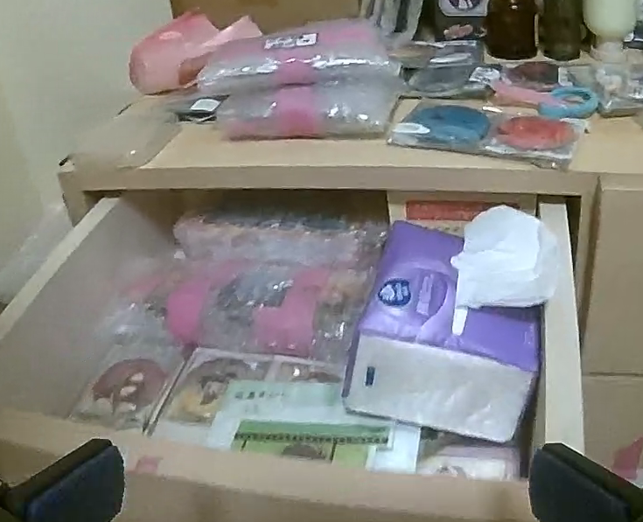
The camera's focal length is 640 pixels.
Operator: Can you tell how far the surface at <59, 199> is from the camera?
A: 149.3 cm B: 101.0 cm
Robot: B
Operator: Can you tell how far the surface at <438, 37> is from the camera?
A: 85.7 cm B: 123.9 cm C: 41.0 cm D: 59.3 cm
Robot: D
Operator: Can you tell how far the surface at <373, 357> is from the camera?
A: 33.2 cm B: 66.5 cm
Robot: A
